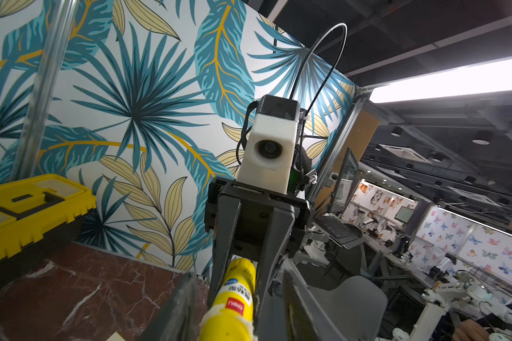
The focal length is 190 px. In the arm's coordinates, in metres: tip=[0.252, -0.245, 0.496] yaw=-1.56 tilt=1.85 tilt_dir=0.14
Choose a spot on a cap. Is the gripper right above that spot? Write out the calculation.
Cap: at (225, 324)
Spot straight below the gripper: (222, 312)
Gap right in the image: about 0.002 m
Gap up in the image: about -0.005 m
Image right, in the arm's axes = (cos(yaw), sin(yaw)) = (cos(-1.56), sin(-1.56)) = (0.011, -1.000)
Image up, in the arm's axes = (-sin(yaw), cos(yaw)) = (1.000, 0.011)
Move = gap right * image right + gap up * image up = 0.002 * (0.011, -1.000) + (-0.005) * (1.000, 0.011) = (-0.005, -0.002) m
Target = tip + move = (0.252, -0.245) + (-0.005, -0.002) = (0.247, -0.247) m
Distance to move = sqrt((-0.005)^2 + (-0.002)^2) = 0.005 m
Lined up (within 0.02 m)? 0.005 < 0.02, so yes
